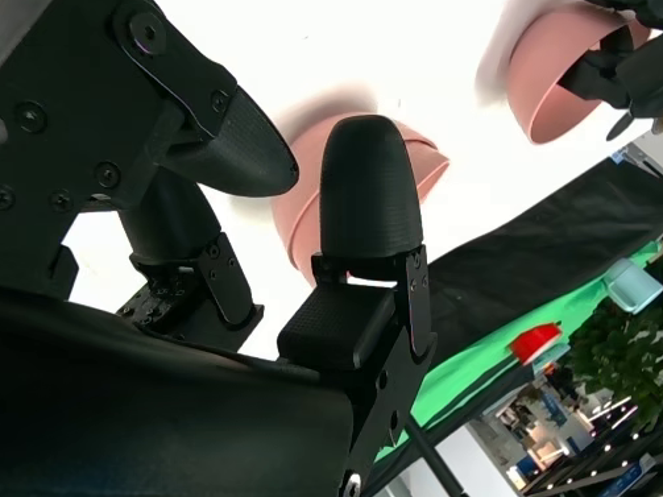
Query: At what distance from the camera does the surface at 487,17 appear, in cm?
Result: Estimated at 36.7 centimetres.
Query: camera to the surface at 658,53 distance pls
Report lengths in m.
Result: 0.319 metres from the camera.
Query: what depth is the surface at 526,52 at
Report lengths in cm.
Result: Around 40.1 centimetres.
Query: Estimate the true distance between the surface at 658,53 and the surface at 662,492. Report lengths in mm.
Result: ~6022 millimetres
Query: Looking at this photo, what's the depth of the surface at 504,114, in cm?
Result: Maybe 48.9 centimetres.
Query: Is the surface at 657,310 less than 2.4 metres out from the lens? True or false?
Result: False.
